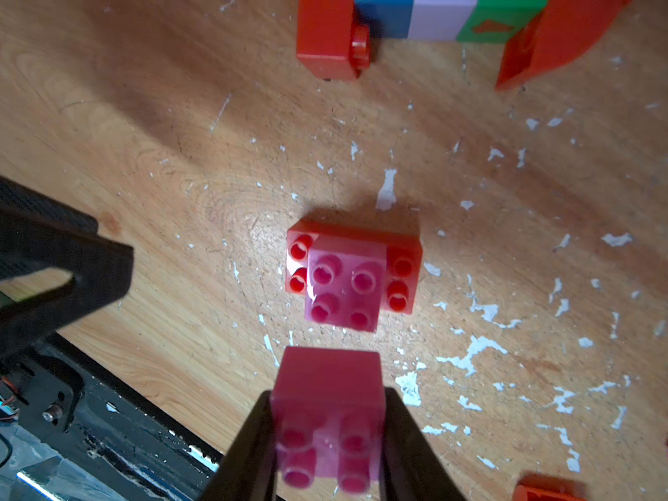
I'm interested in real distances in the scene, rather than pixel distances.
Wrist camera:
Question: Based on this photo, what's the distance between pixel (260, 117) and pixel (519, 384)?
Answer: about 19.3 centimeters

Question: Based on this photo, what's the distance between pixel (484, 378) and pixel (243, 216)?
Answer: about 16.2 centimeters

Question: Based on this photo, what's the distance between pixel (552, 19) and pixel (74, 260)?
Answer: about 15.2 centimeters

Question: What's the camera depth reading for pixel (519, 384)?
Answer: about 15.9 centimeters

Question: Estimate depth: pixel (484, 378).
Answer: about 16.2 centimeters

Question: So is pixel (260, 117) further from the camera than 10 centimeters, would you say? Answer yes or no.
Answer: yes

